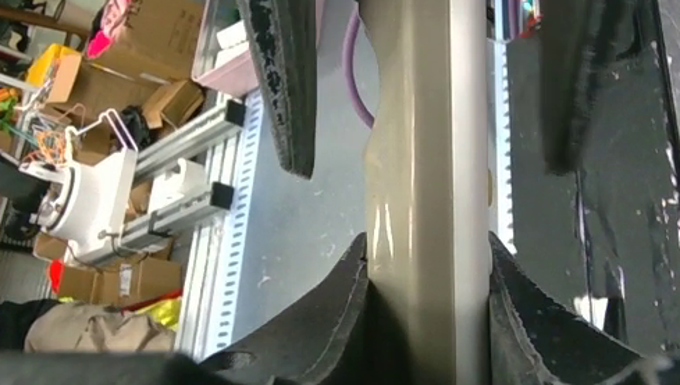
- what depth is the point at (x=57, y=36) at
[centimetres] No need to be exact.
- ~485 cm
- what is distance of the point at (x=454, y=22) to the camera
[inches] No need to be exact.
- ~4 in
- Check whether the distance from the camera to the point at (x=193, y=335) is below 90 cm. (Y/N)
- Y
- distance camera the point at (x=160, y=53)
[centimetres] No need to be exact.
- ~275 cm
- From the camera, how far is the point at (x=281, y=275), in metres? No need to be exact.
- ~0.61 m
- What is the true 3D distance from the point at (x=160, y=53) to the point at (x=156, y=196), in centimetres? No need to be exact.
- ~202 cm
